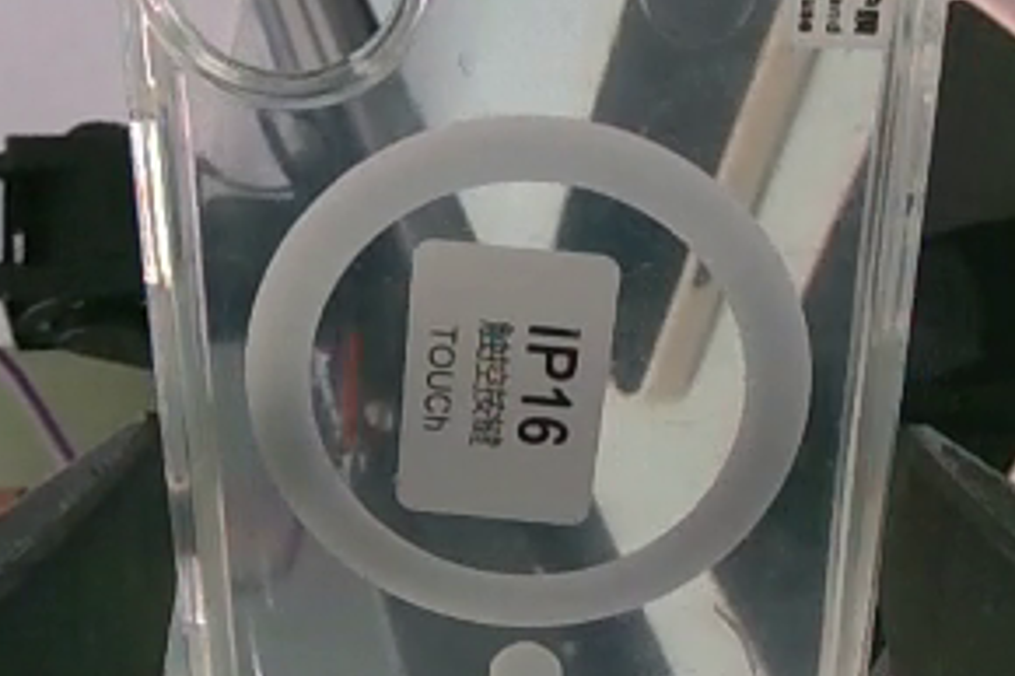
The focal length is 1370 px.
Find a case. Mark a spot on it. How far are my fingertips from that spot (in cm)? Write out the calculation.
Where the fingertips would meet: pixel (536, 440), depth ≈ 14.9 cm
Case: pixel (526, 600), depth ≈ 14.0 cm
Ahead = object depth − fingertip depth = 14.0 − 14.9 = -0.9 cm
Right of the fingertips ≈ -0.1 cm
Down from the fingertips ≈ 1.5 cm
Distance = √(ahead² + right² + down²) = √((-0.9)² + (-0.1)² + 1.5²) = 1.8 cm
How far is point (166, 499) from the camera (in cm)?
13.1
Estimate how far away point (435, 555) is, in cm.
13.8
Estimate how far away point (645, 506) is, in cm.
13.7
